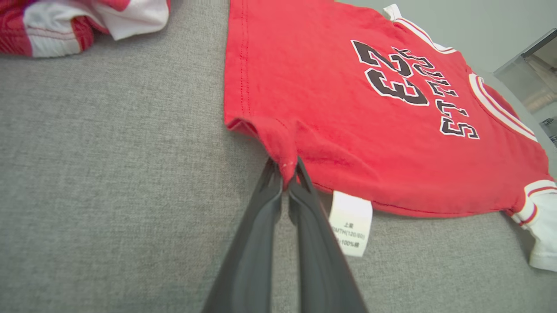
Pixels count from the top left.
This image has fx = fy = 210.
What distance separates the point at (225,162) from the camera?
12.3 cm.
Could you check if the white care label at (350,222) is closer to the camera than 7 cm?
No.
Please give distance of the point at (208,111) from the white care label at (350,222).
10.6 cm.
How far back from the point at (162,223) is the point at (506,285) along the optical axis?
6.4 cm.
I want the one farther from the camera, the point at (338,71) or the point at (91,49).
The point at (338,71).
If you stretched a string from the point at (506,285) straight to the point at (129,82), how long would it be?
32.6 cm.
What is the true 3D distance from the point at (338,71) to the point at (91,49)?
18.8 cm.
